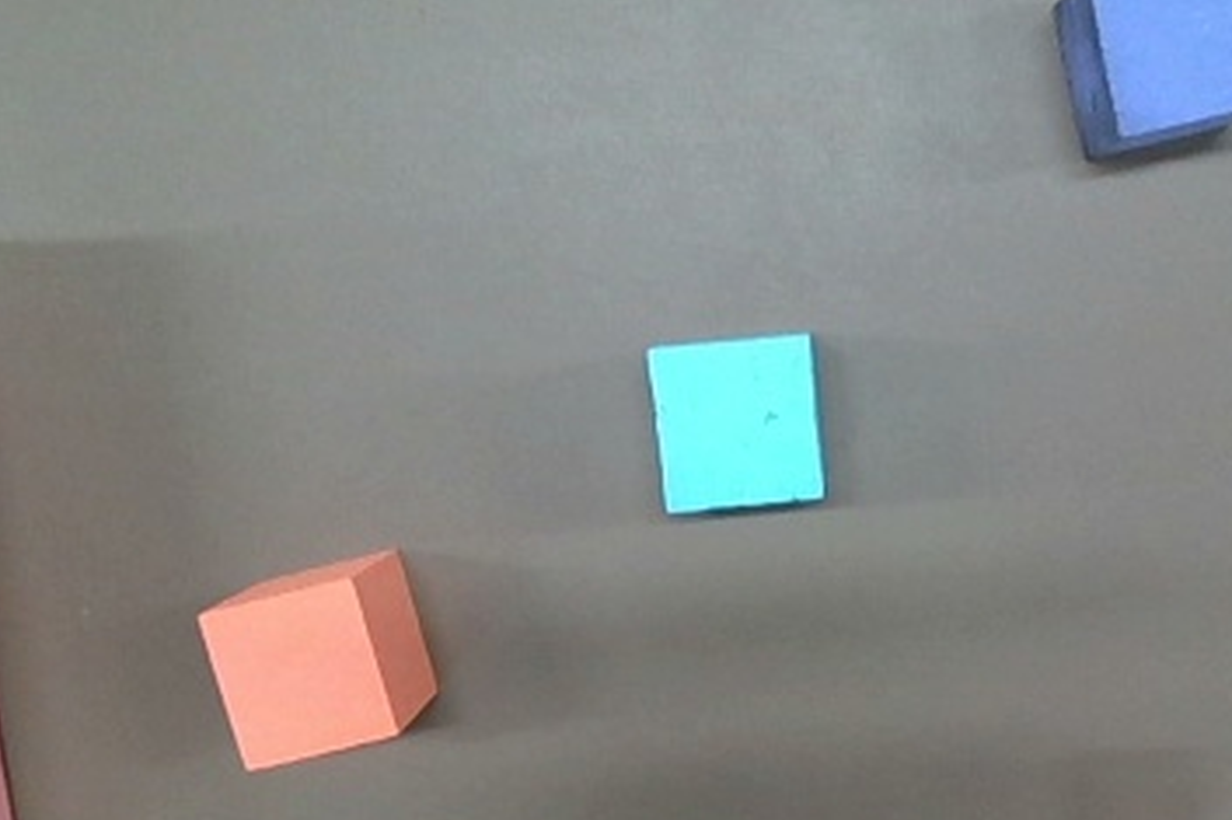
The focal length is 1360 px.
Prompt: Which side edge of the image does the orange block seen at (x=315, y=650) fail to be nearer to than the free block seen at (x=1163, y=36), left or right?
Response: right

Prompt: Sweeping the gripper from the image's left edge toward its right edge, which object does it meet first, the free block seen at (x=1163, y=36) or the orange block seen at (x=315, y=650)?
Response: the orange block

